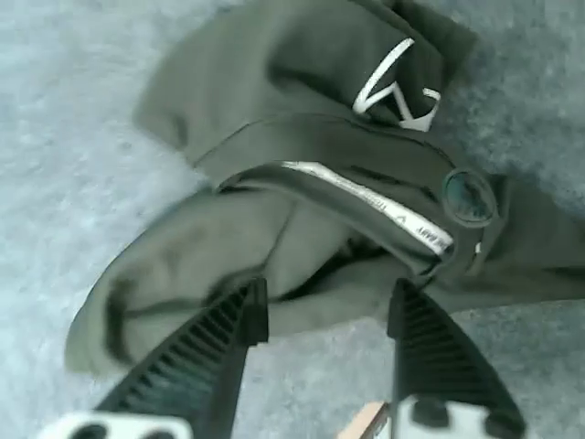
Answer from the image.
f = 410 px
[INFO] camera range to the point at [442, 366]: 8.8 centimetres
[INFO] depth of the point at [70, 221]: 24.1 centimetres
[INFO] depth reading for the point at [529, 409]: 23.9 centimetres
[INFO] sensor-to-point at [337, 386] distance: 24.5 centimetres
